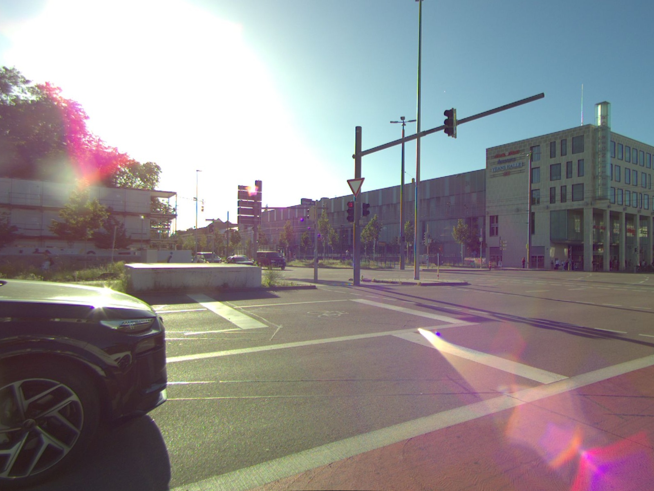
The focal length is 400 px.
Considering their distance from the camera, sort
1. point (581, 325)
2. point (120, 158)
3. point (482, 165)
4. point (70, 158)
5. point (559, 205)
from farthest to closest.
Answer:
point (482, 165) → point (120, 158) → point (559, 205) → point (70, 158) → point (581, 325)

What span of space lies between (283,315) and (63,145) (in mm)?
51192

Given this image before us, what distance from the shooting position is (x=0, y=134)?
152 ft

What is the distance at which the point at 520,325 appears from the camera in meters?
7.68

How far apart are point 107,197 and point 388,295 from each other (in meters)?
41.6

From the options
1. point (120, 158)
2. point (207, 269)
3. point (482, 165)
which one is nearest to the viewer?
point (207, 269)

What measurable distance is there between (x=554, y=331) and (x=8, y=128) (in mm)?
57743

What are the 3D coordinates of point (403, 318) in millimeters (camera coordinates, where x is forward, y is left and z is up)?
(8215, -1563, -1450)

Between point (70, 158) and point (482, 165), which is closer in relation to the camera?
point (70, 158)

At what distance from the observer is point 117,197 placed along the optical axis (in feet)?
147

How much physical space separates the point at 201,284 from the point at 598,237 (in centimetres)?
7416

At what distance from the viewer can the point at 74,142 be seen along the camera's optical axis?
48.8 m

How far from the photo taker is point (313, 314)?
8.45 m

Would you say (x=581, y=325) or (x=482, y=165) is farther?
(x=482, y=165)

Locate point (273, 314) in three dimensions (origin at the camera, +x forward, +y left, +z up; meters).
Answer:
(8.50, 1.13, -1.39)

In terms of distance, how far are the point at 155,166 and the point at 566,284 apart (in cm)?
6496

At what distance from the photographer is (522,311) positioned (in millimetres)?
9578

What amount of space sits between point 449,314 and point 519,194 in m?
66.8

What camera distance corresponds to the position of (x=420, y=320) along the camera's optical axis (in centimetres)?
815

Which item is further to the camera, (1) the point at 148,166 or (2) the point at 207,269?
(1) the point at 148,166

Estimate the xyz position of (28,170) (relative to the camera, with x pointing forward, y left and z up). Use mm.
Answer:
(46678, 33924, 8119)

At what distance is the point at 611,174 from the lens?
62993 millimetres

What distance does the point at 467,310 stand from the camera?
9.55 meters
